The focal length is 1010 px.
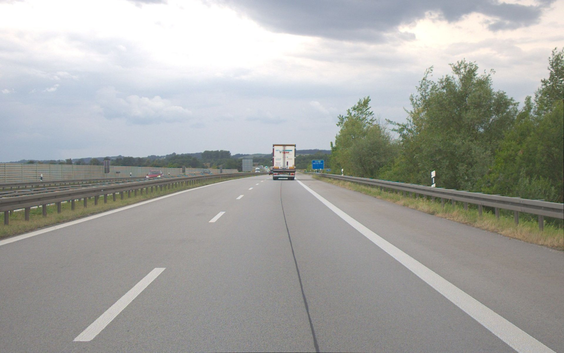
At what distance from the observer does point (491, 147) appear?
142 ft

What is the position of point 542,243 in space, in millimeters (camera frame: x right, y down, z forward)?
(5008, 1330, 19208)

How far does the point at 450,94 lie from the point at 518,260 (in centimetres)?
3128

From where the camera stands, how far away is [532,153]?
36.9 m

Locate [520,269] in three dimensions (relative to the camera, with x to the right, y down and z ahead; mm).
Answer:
(3493, 1390, 14591)

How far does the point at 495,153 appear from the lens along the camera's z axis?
42785mm

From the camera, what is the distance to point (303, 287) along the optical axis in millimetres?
12370

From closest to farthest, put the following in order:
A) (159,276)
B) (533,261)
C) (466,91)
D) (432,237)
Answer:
1. (159,276)
2. (533,261)
3. (432,237)
4. (466,91)

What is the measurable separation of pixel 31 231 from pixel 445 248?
936 centimetres

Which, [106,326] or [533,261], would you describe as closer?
[106,326]

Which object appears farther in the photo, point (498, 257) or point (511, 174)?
point (511, 174)

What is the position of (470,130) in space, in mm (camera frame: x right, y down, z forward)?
(8747, -1921, 46315)

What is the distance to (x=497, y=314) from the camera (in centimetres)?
1024

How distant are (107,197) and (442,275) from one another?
2381 centimetres

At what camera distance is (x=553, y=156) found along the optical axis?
36.0 meters

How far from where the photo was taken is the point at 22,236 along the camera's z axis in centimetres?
2034

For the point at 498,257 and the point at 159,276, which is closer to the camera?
the point at 159,276

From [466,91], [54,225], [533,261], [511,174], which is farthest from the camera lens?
[466,91]

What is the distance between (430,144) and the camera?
53.7 m

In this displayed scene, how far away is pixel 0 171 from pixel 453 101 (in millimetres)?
39924

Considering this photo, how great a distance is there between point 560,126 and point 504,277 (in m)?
25.4

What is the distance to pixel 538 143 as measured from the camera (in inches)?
1482

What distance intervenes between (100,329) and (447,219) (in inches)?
745
